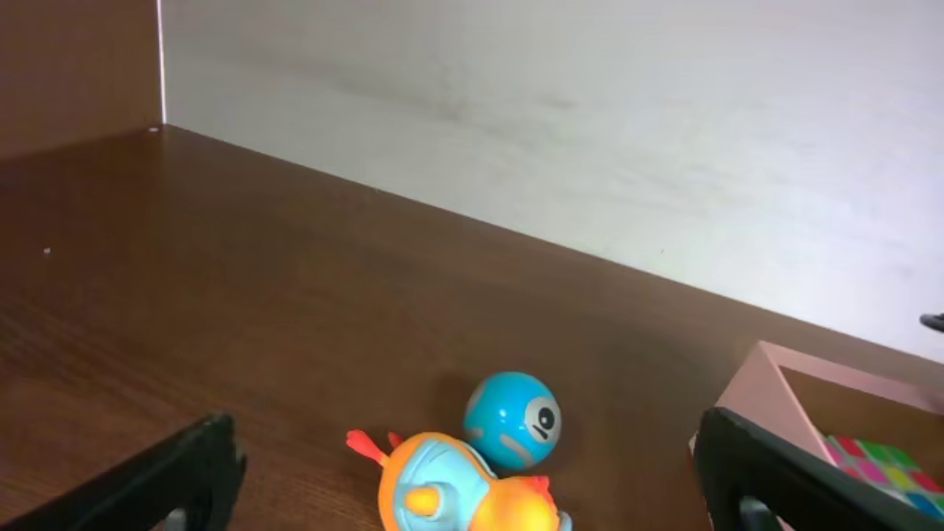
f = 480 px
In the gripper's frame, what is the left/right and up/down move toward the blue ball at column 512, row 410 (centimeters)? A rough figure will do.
right: 2, then down: 12
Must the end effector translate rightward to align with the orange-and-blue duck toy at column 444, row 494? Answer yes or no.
No
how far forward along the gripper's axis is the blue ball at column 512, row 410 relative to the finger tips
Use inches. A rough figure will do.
5
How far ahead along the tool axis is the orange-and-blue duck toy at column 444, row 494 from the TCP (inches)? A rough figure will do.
3
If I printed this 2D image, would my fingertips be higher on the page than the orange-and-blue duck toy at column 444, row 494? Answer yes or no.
Yes
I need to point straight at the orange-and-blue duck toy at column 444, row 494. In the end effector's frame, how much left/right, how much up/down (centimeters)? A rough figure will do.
left: 1, then down: 12
